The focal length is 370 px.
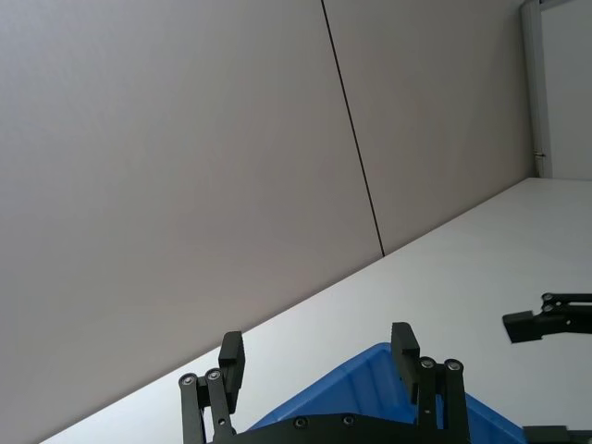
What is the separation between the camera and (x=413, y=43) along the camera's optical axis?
623 millimetres

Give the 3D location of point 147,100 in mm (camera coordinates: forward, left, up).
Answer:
(464, 192, 149)

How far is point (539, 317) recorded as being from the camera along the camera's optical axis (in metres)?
0.23

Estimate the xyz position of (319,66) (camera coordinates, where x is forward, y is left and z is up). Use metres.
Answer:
(0.559, -0.034, 0.231)

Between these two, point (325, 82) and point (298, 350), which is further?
point (325, 82)

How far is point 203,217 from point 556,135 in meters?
0.71

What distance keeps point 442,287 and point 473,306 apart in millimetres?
62

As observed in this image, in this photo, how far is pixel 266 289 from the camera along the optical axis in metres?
0.58

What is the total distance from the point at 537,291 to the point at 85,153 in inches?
23.38

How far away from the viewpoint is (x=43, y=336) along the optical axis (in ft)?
1.49

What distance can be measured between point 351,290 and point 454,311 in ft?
0.54

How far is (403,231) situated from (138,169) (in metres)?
0.47

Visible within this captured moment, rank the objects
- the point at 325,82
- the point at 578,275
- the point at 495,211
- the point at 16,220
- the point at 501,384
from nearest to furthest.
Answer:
the point at 501,384
the point at 16,220
the point at 578,275
the point at 325,82
the point at 495,211

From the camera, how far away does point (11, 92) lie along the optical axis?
0.40 metres

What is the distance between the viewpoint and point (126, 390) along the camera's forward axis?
1.671ft

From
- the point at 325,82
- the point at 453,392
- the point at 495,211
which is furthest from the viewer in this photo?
the point at 495,211

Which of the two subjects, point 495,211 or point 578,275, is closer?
point 578,275

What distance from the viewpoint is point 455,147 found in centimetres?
70.6

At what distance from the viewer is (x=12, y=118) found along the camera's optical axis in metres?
0.41

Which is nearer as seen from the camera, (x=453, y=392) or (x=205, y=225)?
(x=453, y=392)

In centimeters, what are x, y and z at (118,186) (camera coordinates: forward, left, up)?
(46.6, 23.0, 3.9)

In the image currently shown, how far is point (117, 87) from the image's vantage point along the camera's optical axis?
0.45m

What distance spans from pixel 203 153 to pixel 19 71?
0.22 meters
